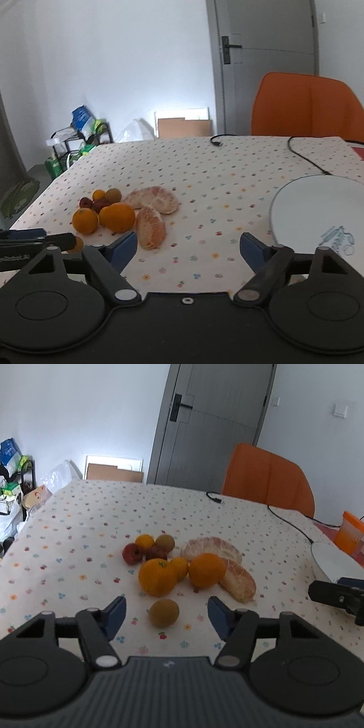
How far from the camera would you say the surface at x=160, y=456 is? 156.0 cm
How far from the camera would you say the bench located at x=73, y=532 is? 26.5 cm
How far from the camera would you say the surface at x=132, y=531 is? 30.0 cm
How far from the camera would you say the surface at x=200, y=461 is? 164.9 cm
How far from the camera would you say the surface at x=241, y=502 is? 54.4 cm
